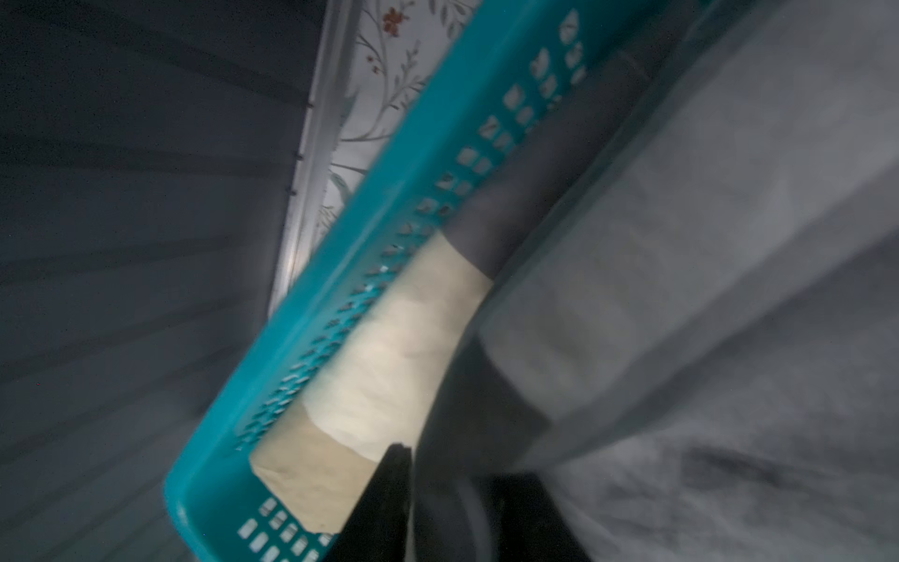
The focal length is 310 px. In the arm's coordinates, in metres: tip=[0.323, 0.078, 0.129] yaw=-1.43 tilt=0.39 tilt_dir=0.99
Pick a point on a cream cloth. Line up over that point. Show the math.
Cream cloth: pixel (389, 364)
Going straight down, the gripper lands at: (479, 382)
Error right in the picture: about -0.043 m
Error up in the picture: about 0.002 m
Picture right, in the arm's axes = (cos(yaw), sin(yaw)) = (cos(-1.43), sin(-1.43)) = (0.140, -0.990)
Picture up, in the arm's axes = (-sin(yaw), cos(yaw)) = (0.990, 0.140)
Move = error right * picture right + error up * picture up = -0.043 * (0.140, -0.990) + 0.002 * (0.990, 0.140) = (-0.004, 0.043) m
Goal = tip + move = (0.323, 0.078) + (-0.004, 0.043) = (0.319, 0.121) m
Length of the move = sqrt((-0.004)^2 + 0.043^2) = 0.043 m
Lined up before moving (within 0.02 m)? 0.043 >= 0.02, so no
